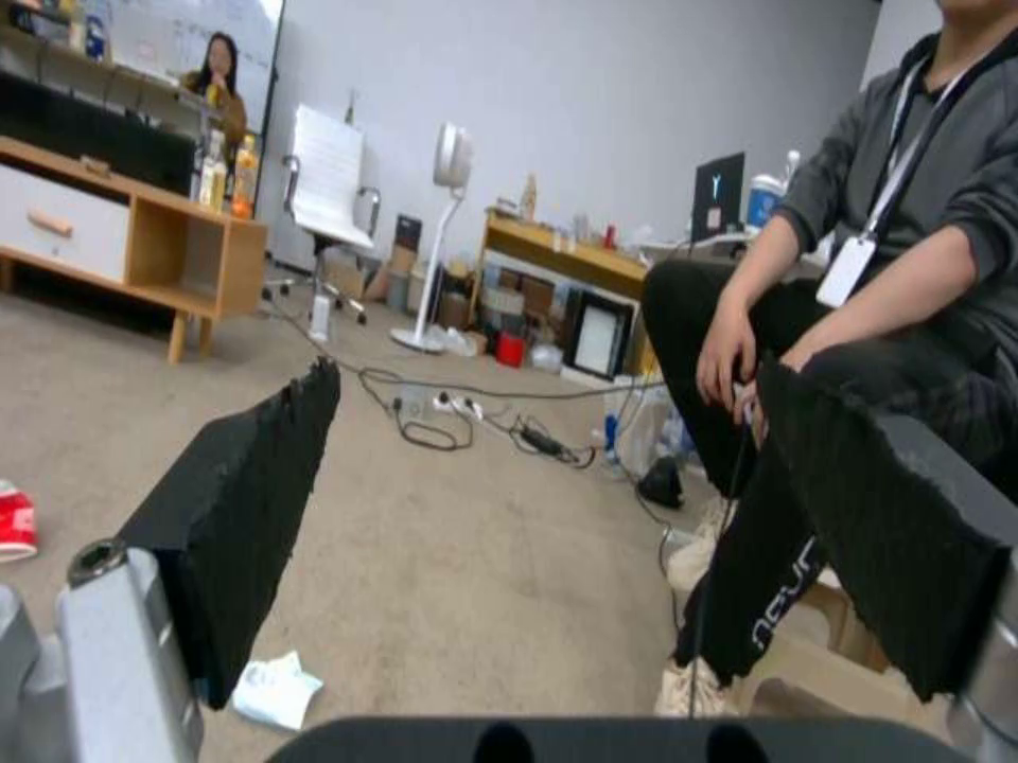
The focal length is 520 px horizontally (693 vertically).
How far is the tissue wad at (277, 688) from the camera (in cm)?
68.5
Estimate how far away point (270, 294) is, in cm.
315.2
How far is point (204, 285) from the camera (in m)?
1.92
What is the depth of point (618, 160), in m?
4.79
